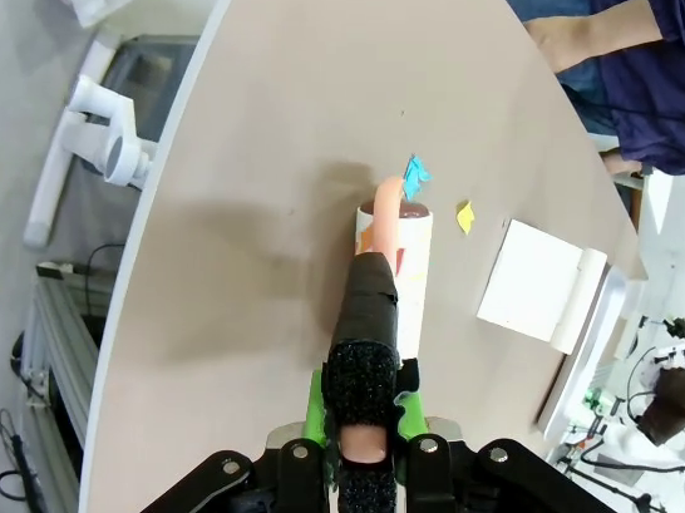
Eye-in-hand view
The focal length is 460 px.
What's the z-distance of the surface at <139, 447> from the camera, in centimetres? About 22 centimetres.
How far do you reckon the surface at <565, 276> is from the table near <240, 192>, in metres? About 0.35 metres.
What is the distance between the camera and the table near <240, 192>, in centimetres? About 22 centimetres.
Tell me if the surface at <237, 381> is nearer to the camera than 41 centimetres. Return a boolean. True
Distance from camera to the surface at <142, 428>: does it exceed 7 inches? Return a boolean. True
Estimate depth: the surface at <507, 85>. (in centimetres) About 36 centimetres.
